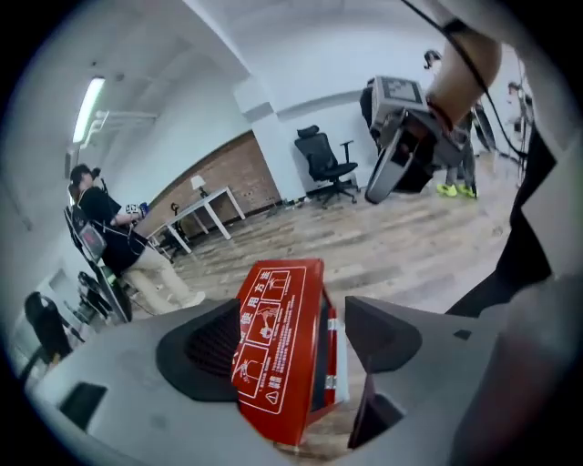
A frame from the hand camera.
- is the surface at (320, 196) closer than 3 m to the camera
Return JSON.
- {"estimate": true}
- what depth is the box at (277, 354) at
I need it in metres. Return JSON.
- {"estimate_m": 0.18}
- Looking at this photo, what's the depth of the surface at (373, 280) (metres)? Return JSON.
- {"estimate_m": 0.75}
- Given the surface at (343, 185) and the surface at (323, 349), return the one closer to the camera. Return JSON.
- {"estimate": "surface at (323, 349)"}
- What is the distance between the surface at (320, 196) and the box at (277, 354), measured point to point (metres)? Return JSON.
- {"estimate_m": 2.23}
- Taking depth into account, what's the distance between the surface at (323, 349) and the surface at (187, 157) (metres)? Return JSON.
- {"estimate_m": 3.23}
- Tell me the distance between the surface at (336, 202) and the surface at (343, 185). I need it in metres. Return JSON.
- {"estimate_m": 0.60}
- Distance, the surface at (260, 161) to the surface at (373, 280) (metres)? Return JSON.
- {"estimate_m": 2.36}
